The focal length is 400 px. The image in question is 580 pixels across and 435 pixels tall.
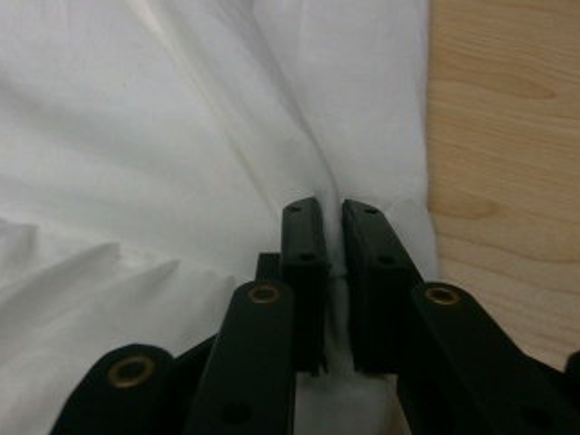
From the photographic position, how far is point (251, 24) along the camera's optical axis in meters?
0.162

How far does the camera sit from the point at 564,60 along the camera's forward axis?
0.153m

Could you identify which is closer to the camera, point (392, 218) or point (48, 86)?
point (392, 218)

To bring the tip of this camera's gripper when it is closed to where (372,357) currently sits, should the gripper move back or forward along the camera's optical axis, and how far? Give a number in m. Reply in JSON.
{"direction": "back", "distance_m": 0.034}

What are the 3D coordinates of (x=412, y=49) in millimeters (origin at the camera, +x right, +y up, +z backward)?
(48, 65, -153)

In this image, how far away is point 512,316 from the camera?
106 mm

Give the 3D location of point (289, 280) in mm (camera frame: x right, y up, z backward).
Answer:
(0, -12, -77)

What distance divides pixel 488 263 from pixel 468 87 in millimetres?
71

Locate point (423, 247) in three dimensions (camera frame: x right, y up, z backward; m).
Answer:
(0.037, -0.008, -0.108)

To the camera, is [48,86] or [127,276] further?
[48,86]

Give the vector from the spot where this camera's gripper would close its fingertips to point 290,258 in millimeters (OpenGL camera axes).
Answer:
(-8, -2, 35)

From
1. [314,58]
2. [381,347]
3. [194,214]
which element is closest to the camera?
[381,347]

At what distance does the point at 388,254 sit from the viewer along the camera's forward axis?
0.078 meters

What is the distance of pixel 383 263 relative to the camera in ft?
0.255

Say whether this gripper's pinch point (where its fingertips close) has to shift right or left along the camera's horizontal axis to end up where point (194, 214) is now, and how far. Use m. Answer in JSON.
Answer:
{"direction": "left", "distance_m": 0.035}

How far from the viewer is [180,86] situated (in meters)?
0.141

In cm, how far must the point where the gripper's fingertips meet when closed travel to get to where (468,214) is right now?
4.8

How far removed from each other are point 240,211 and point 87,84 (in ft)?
0.281

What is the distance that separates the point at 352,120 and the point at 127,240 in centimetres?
7.9

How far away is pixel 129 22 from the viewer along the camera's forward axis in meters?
0.163

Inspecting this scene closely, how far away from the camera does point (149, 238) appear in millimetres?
106

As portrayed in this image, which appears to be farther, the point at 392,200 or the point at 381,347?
the point at 392,200

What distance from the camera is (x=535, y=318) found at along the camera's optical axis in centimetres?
10.6

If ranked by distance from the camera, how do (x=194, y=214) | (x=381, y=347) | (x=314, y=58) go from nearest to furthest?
(x=381, y=347) < (x=194, y=214) < (x=314, y=58)

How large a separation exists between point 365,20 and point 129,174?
115 millimetres

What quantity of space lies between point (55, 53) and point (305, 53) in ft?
0.329

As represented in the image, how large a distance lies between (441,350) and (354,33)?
140 millimetres
